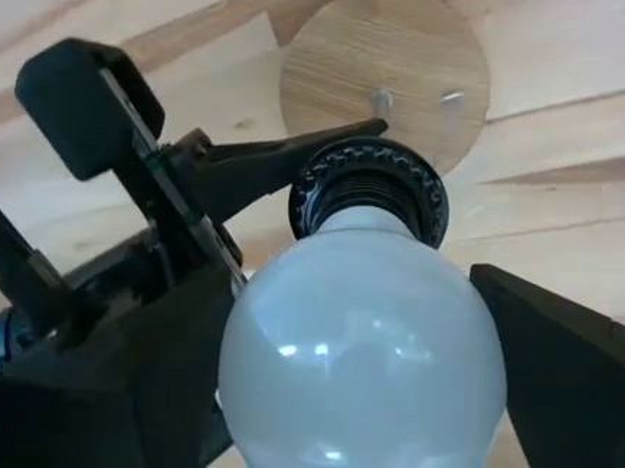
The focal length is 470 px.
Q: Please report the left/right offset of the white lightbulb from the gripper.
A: 0.004 meters to the left.
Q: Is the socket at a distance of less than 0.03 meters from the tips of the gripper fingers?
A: No.
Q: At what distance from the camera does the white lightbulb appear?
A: 0.080 meters.
